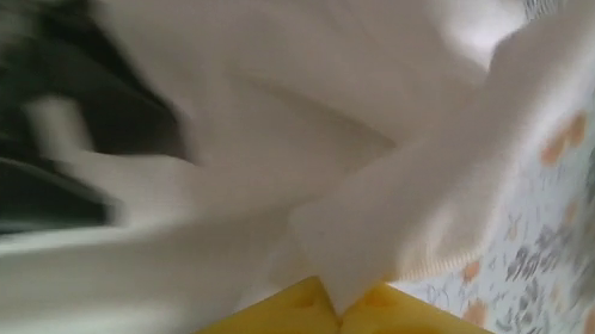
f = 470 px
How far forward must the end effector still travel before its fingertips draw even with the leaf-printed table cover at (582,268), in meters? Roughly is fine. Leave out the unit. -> 0.23
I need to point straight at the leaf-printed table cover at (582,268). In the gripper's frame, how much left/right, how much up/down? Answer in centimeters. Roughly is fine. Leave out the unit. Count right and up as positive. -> (21, -21)
